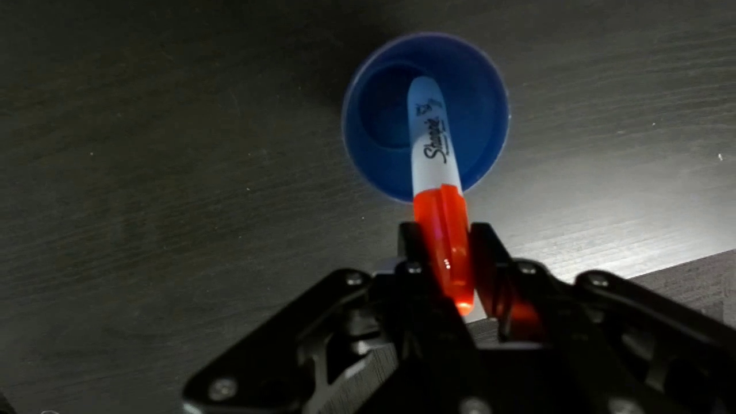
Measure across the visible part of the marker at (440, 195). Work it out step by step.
True size ≈ 2.0 cm
Edges: (413, 198), (461, 193)
Size in pixels = √((461 - 413)² + (198 - 193)²) = 48 px
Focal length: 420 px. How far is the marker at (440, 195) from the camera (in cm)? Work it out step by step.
Depth = focal length × true size / size in pixels = 420 × 2.0 / 48 = 17.5 cm
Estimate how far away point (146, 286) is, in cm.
28.4
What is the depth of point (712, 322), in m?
0.10
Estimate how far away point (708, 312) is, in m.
1.32
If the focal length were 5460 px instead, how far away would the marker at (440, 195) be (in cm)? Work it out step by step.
Depth = focal length × true size / size in pixels = 5460 × 2.0 / 48 = 227.5 cm
